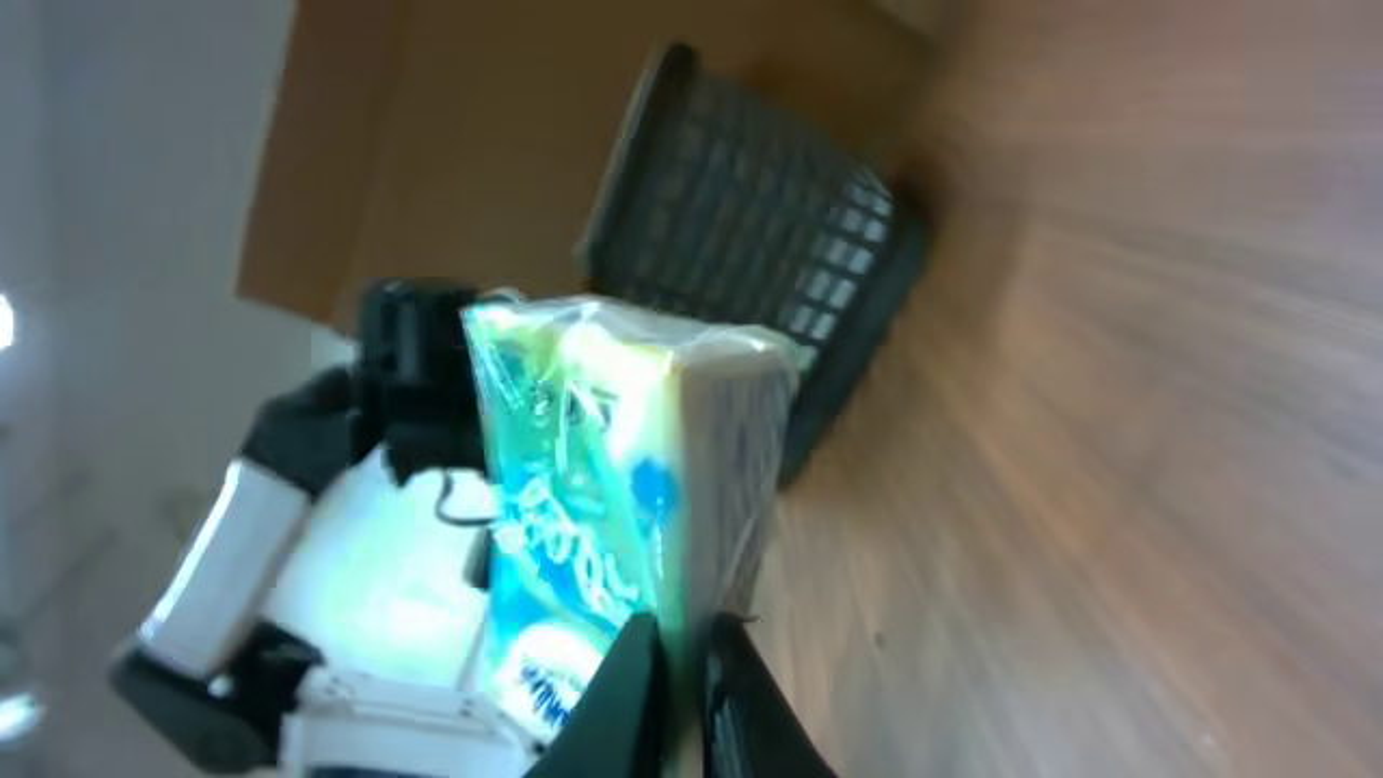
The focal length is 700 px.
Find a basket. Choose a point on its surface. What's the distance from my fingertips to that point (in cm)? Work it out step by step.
Where the fingertips would meet: pixel (683, 645), depth ≈ 9.5 cm
Basket: pixel (755, 195), depth ≈ 58.4 cm
Forward = object depth - fingertip depth = 58.4 - 9.5 = 48.9 cm
Right of the fingertips ≈ 5.9 cm
Down from the fingertips ≈ -19.5 cm
Total distance = sqrt(forward^2 + right^2 + down^2) = sqrt(48.9^2 + 5.9^2 + (-19.5)^2) = 53.0 cm
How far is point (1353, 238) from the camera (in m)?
0.255
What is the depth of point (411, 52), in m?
0.871
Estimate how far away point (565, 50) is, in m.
0.874
